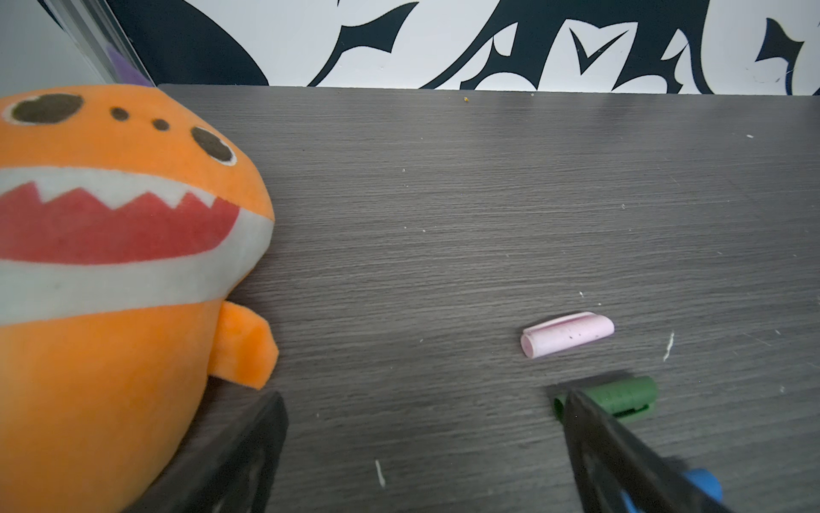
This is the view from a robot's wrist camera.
Q: If one arm comes in from the left edge of the photo and another from the right, which arm is farther from the green cap at (625,398), left or right?
A: left
Q: If this image were projected onto a see-through screen, is the green cap at (625,398) on the right or left for viewers behind the screen?
A: left
